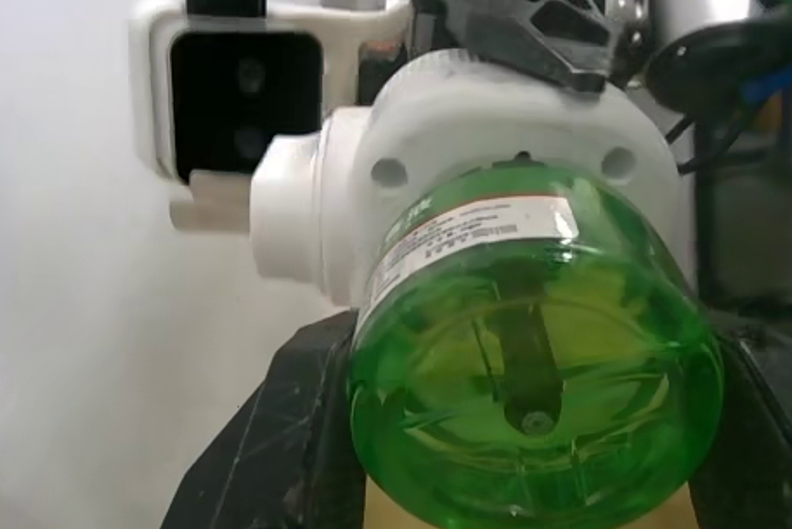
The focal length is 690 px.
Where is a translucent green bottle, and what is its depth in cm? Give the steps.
Position in the image: (536, 373)
Edge pixels: (359, 321), (720, 394)
Apparent size = sqrt((720 - 359)**2 + (394 - 321)**2) = 368 px
Actual size ~ 3.9 cm
Depth = focal length * actual size / apparent size = 690 * 3.9 / 368 = 7.3 cm
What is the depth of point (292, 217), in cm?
11.9
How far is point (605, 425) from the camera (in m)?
0.075
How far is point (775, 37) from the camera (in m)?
0.279
